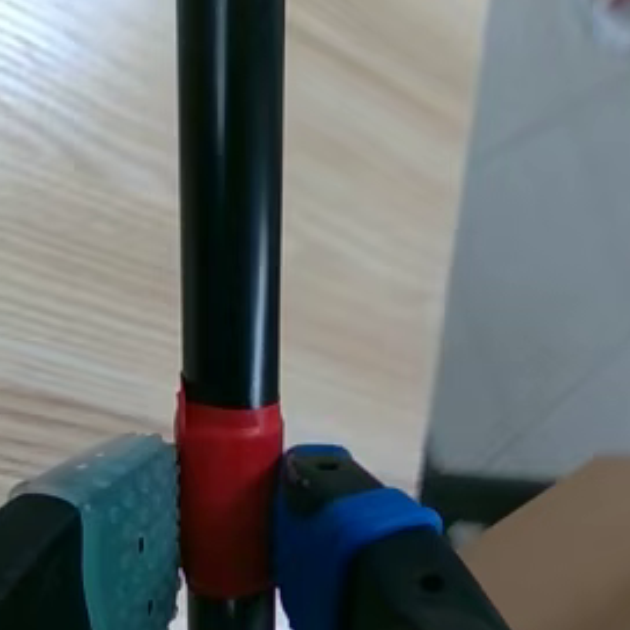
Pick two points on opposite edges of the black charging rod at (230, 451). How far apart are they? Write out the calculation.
Physical size ≈ 1.3 cm
Edges: (177, 451), (279, 451)
Size in pixels = 279 - 177 = 102 px
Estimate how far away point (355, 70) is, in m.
0.389
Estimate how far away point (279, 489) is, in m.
0.117
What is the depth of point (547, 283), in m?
1.516
